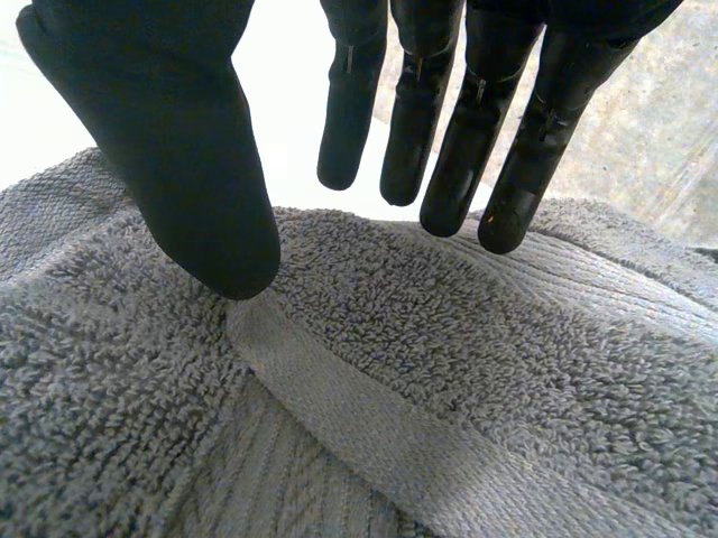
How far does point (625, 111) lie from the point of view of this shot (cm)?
approximately 50.0 centimeters

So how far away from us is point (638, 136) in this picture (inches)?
approximately 19.3 inches

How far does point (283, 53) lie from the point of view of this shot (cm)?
approximately 71.3 centimeters

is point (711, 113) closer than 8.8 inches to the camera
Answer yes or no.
no

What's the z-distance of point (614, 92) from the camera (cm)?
approximately 50.7 centimeters

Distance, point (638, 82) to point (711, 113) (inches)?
approximately 3.2 inches

